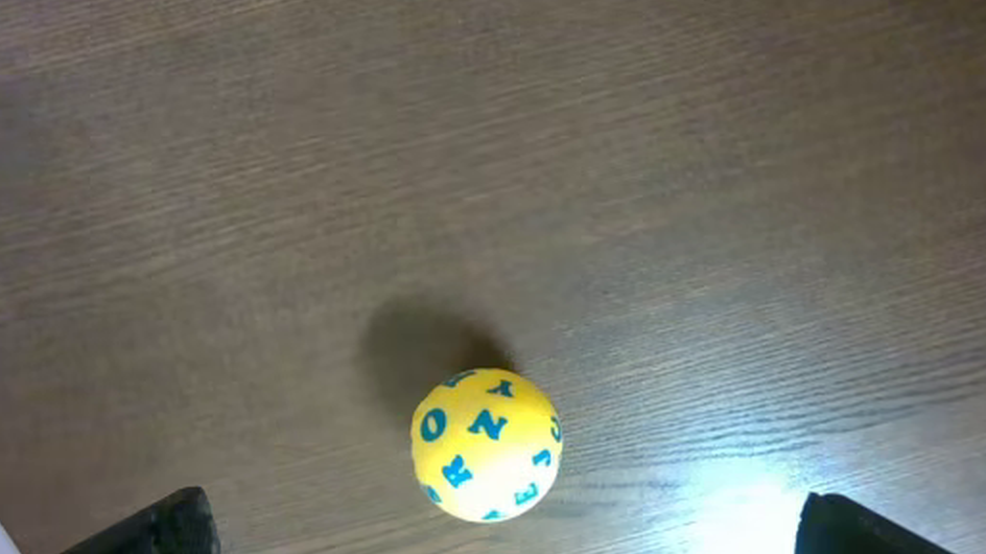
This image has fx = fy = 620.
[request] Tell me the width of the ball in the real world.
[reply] 0.06 m
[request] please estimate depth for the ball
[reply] 0.25 m
